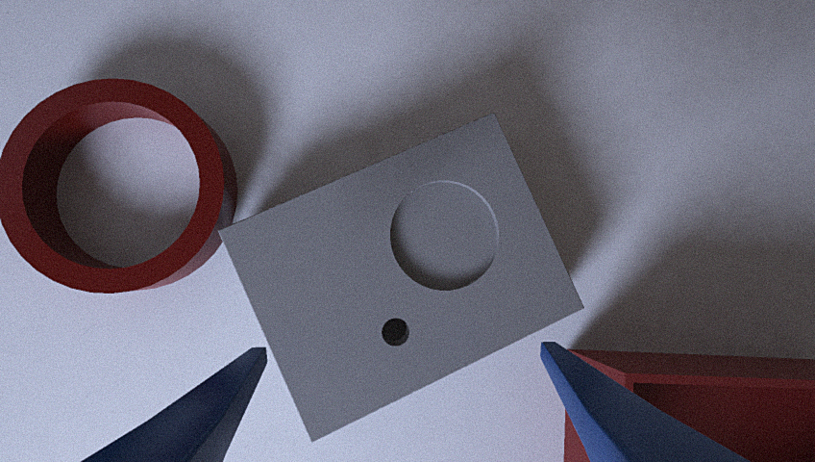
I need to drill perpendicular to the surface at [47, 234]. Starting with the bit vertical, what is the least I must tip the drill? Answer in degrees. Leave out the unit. 90
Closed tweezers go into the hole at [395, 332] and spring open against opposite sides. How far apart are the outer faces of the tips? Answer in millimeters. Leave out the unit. 12
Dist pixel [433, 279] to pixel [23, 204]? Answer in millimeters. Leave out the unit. 185
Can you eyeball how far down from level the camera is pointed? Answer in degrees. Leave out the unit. 83
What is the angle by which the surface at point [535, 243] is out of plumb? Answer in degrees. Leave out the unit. 90
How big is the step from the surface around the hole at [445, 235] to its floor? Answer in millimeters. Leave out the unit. 4
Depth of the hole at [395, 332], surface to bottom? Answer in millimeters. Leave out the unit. 15
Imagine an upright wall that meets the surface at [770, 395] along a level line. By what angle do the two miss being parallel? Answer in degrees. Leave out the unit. 90
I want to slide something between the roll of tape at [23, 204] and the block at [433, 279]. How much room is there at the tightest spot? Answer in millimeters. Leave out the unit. 5
